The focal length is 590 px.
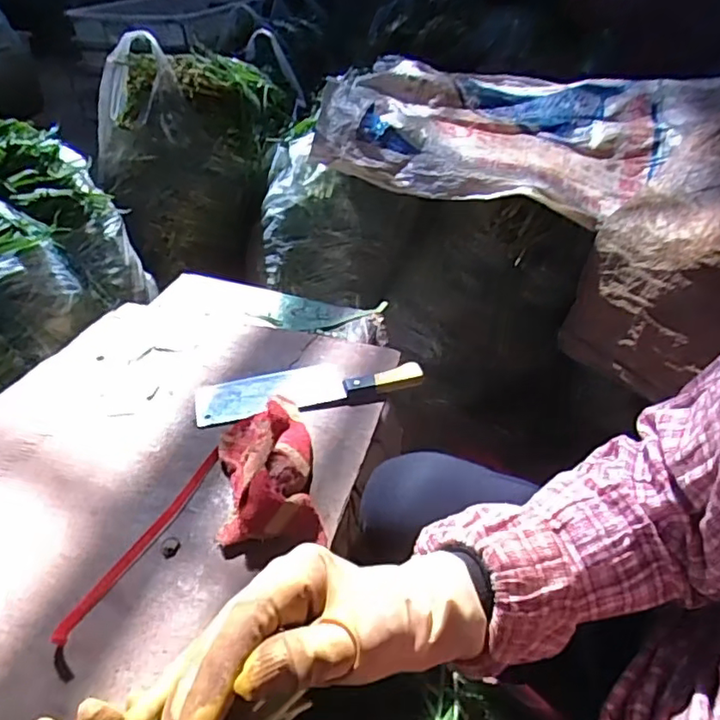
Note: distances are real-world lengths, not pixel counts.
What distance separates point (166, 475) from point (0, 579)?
6.61 inches

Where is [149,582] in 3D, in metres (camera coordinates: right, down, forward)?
(-0.187, 0.198, 0.524)

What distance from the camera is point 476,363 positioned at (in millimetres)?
1104

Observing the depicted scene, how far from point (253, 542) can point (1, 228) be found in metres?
0.687

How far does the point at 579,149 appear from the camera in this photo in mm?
1026

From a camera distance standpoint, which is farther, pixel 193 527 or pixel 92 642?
pixel 193 527

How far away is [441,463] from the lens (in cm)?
55.8

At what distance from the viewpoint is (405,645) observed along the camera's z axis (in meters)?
0.315

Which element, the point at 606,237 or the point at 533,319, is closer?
the point at 606,237

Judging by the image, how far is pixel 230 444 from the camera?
63.0cm

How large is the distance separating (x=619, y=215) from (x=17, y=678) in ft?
2.984

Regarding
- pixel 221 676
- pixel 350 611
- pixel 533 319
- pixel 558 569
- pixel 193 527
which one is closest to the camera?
pixel 221 676

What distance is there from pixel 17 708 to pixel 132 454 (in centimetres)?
25.0

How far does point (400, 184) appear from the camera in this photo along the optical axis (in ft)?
3.128

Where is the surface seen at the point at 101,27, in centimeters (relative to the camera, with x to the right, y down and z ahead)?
(-75.6, -97.2, 172.7)

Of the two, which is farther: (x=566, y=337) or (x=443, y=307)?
(x=443, y=307)

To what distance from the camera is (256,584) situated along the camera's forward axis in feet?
1.032

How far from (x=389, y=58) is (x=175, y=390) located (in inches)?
35.41

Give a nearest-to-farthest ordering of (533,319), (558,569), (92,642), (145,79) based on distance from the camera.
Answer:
(558,569), (92,642), (533,319), (145,79)

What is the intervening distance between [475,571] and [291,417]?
1.168ft

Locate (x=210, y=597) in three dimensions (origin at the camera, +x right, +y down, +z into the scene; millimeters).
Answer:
(-131, 207, 515)

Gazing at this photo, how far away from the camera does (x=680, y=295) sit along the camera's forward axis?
825 mm

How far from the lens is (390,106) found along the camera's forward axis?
106.5 cm
